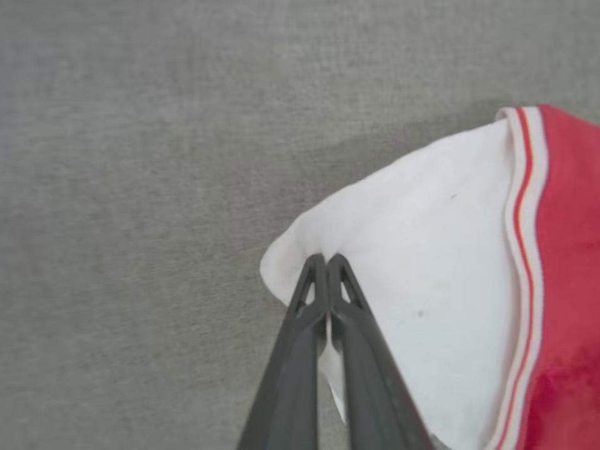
The z-distance from the camera to the point at (61,258) is 128 millimetres.
The z-distance from the camera to the point at (161,220) is 127 millimetres.
The z-distance from the camera to the point at (0,272) is 128 millimetres.
The z-distance from the camera to the point at (128,121) is 125 millimetres.
The z-distance from the camera to the point at (470,424) is 136 millimetres.
